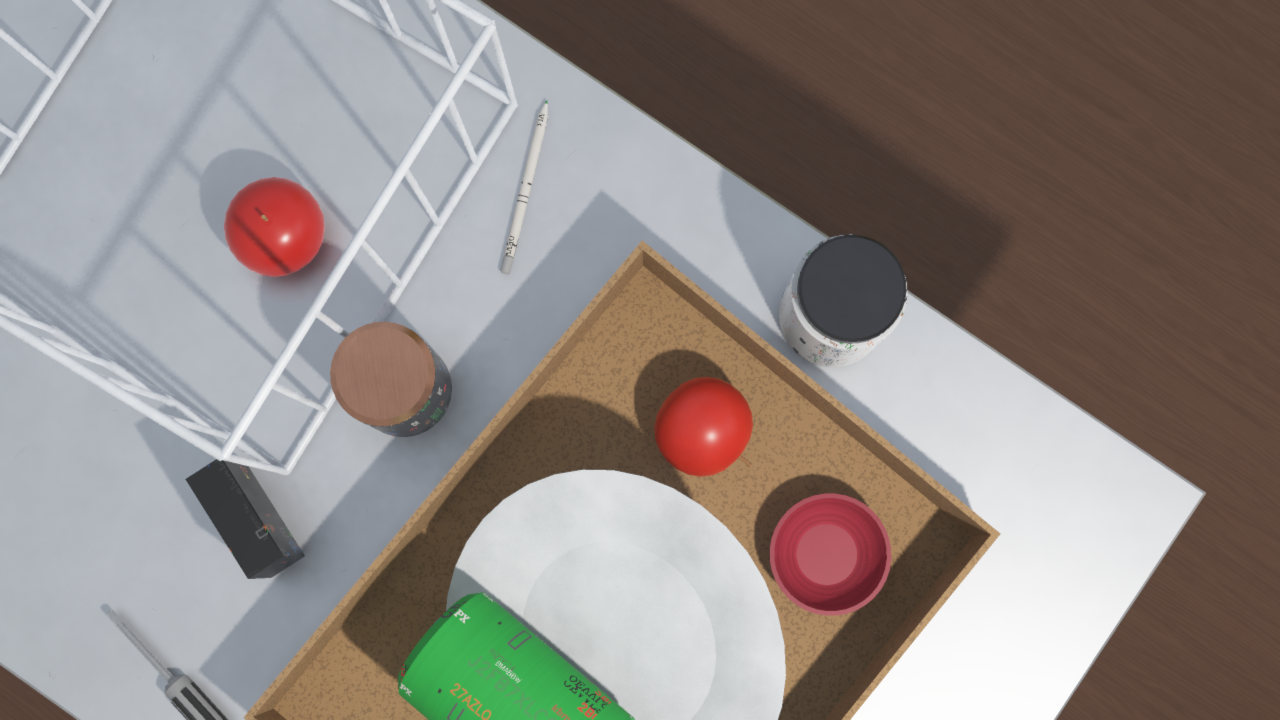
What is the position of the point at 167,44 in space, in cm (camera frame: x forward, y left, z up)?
(142.3, 33.0, 22.0)

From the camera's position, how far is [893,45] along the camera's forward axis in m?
2.09

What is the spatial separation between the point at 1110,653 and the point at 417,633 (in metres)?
0.91

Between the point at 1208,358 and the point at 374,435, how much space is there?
3.305 ft

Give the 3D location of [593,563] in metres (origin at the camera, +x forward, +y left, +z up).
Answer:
(1.308, 0.030, -0.130)

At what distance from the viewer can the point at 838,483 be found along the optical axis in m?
1.39

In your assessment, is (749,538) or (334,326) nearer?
(334,326)

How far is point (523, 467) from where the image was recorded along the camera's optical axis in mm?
1391

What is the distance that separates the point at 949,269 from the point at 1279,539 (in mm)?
425

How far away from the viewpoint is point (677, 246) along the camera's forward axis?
4.621 feet

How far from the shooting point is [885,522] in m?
1.39

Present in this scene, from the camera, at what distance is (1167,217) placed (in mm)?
2074

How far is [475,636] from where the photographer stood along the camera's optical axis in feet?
4.14

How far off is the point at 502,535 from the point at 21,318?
34.2 centimetres

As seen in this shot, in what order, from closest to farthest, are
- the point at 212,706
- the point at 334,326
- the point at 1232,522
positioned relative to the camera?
the point at 334,326 < the point at 212,706 < the point at 1232,522

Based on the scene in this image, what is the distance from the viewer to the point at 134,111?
4.653 ft

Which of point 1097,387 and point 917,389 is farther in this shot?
point 1097,387
